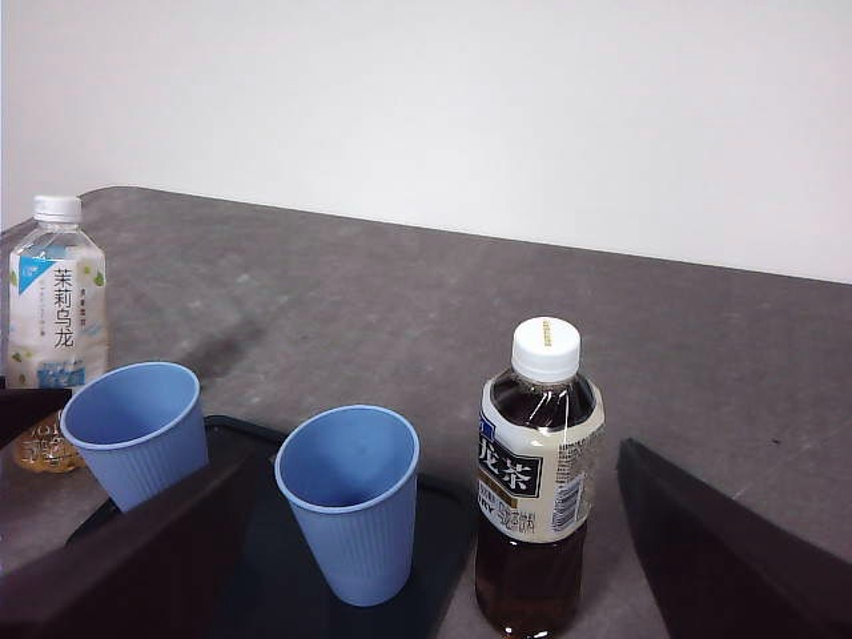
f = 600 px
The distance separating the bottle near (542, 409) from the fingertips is 16.0 cm.
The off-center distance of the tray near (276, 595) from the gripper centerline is 10.4 cm left.
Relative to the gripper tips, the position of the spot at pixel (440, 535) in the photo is lower.
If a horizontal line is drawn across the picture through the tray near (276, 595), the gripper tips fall above it.
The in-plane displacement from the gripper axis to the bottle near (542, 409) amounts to 4.8 cm right and 6.7 cm down.
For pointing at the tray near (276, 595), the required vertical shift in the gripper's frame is down.
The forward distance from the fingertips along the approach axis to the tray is 19.5 cm.
